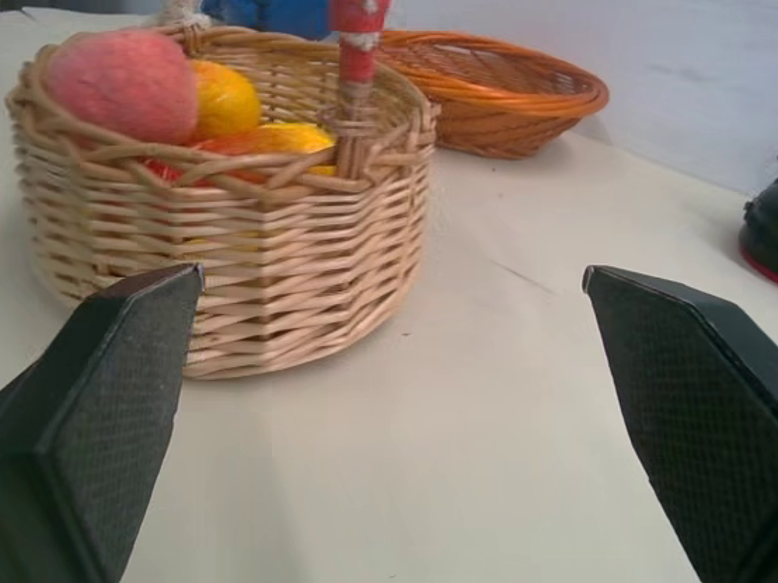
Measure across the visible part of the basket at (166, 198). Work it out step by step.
Real span ≈ 16.8 cm
Edge pixels: (23, 190), (424, 215)
Span in the image = √((424 - 23)² + (215 - 190)²) = 402 px
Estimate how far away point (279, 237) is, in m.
0.196
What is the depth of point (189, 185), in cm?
18.2
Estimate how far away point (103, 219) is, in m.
0.196
